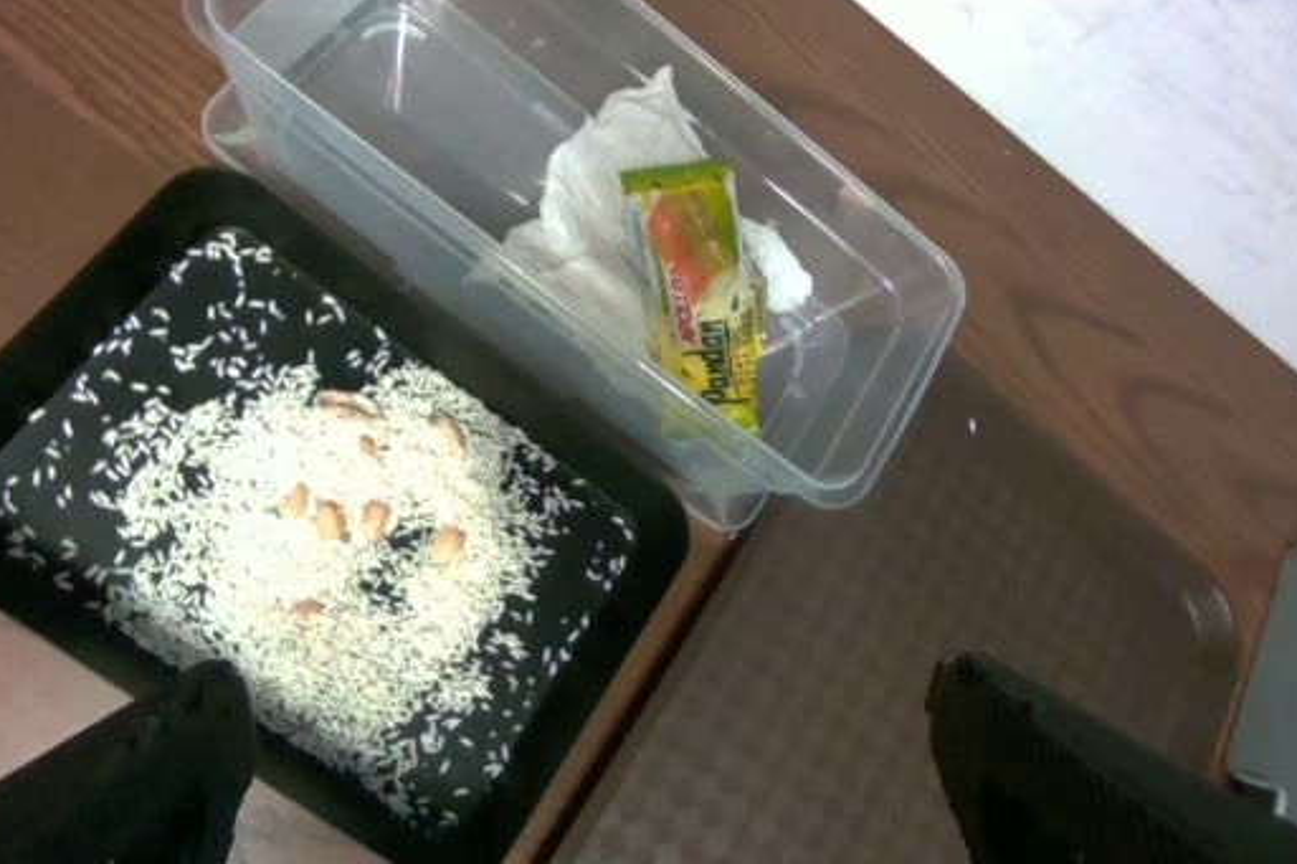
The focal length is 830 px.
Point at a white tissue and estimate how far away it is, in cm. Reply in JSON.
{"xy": [566, 247], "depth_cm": 40.4}
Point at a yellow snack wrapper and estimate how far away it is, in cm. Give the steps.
Location: (708, 285)
Opposite edges: (647, 310), (764, 287)
Size in pixels = sqrt((764 - 647)^2 + (310 - 287)^2) = 119 px
Physical size ≈ 5.6 cm
Depth = focal length * physical size / size in pixels = 830 * 5.6 / 119 = 39.1 cm
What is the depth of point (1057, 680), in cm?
45.8
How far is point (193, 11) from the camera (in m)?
0.294
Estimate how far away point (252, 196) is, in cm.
37.6
